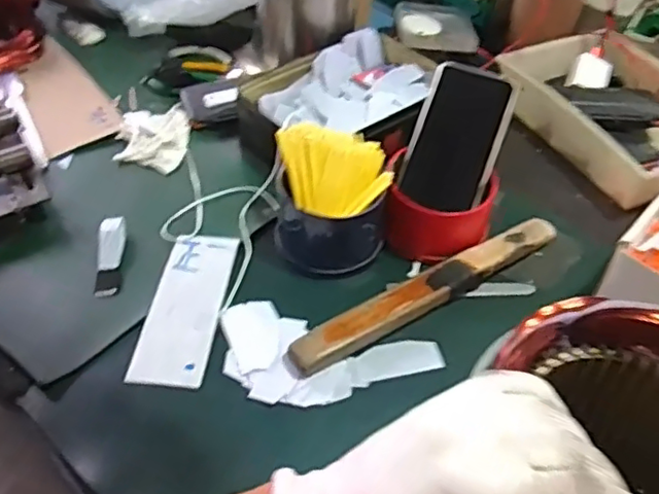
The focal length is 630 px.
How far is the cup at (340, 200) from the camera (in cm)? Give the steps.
Edge pixels: (327, 127), (327, 278)
Actual span ≈ 13.6 cm
Span in the image = 278 - 127 = 151 px
Distance from the camera = focal length * actual span / span in the image = 630 * 13.6 / 151 = 56.7 cm
